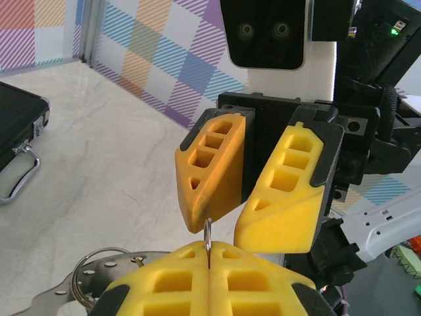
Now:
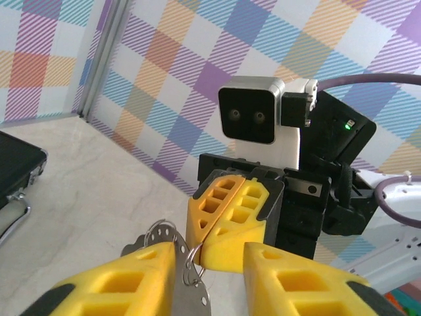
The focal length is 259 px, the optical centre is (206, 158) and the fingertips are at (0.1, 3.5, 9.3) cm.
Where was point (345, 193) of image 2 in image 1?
[387, 123]
